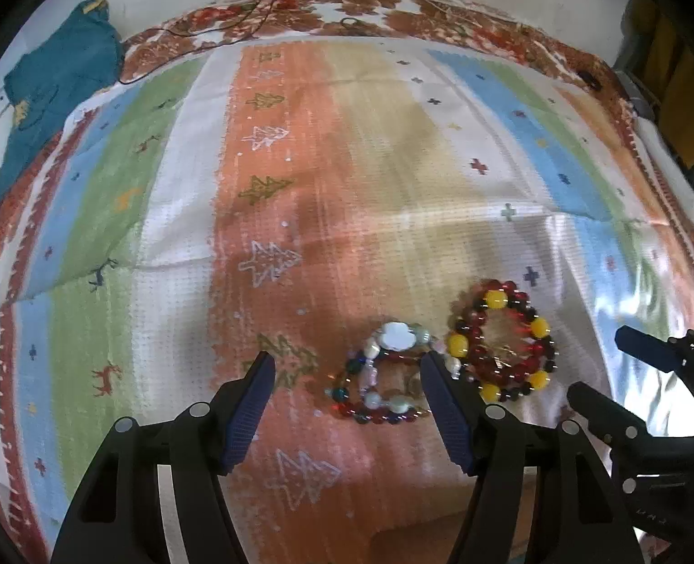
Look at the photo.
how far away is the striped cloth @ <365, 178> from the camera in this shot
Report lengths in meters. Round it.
About 0.21 m from the camera.
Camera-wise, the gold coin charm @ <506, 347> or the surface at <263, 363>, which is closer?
The closer one is the surface at <263, 363>.
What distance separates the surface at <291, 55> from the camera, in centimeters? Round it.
30 cm or so.
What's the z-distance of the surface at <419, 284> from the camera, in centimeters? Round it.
Roughly 18 cm.
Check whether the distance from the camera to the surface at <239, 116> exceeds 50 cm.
No.
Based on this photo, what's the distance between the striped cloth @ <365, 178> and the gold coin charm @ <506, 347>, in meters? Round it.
Roughly 0.16 m in a straight line.
